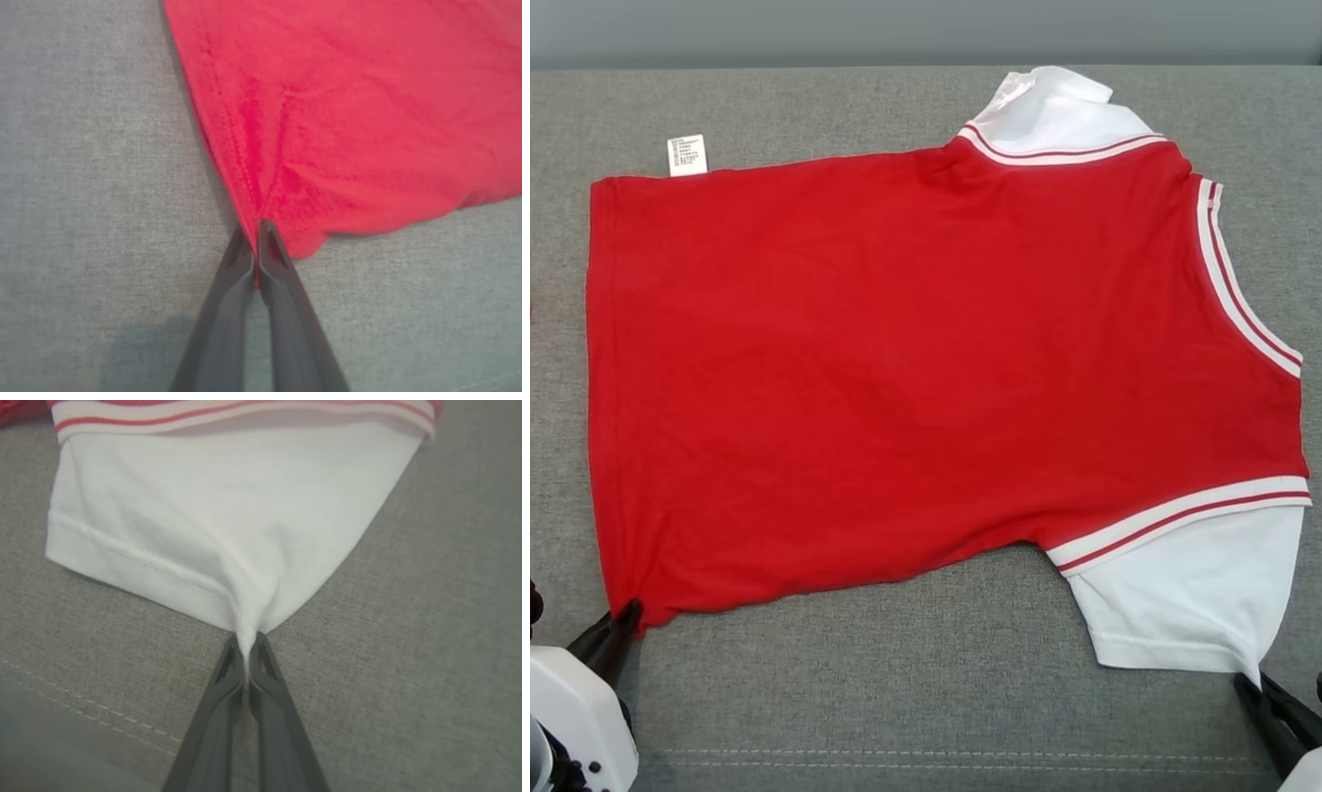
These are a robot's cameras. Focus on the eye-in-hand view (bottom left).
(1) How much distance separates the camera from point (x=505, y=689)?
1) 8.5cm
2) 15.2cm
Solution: 1)
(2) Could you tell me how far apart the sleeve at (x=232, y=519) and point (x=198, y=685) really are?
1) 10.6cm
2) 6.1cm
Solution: 2)
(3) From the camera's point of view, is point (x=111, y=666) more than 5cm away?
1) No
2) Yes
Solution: 2)
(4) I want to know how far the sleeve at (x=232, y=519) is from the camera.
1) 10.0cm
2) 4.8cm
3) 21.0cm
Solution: 1)
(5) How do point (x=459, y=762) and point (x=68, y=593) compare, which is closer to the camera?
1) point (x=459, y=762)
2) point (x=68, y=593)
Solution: 1)
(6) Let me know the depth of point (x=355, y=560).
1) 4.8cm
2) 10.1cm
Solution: 2)
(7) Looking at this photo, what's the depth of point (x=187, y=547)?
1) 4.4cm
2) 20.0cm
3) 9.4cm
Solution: 3)
